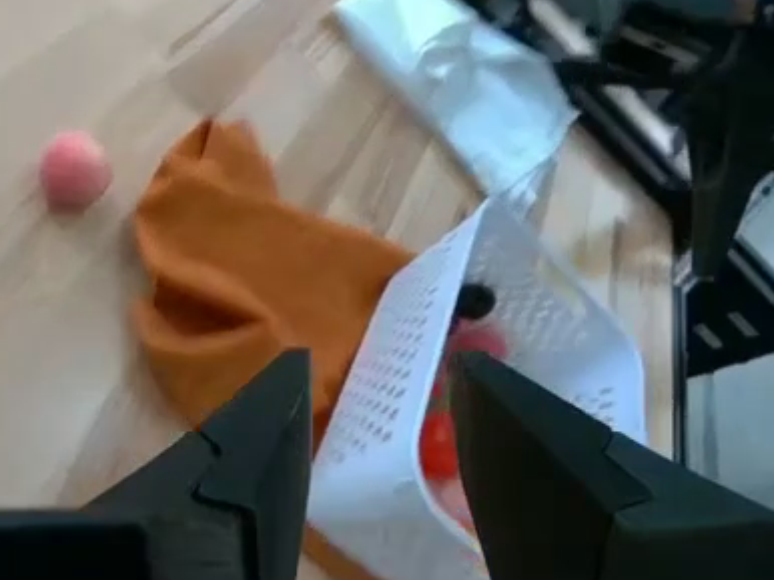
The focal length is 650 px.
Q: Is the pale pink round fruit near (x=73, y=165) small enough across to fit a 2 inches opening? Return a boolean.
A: true
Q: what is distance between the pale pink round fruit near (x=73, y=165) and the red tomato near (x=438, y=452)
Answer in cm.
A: About 21.9 centimetres, straight-line.
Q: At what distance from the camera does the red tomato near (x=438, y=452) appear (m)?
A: 0.319 metres, roughly.
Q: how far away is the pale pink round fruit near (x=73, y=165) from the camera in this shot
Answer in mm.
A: That's 294 millimetres.
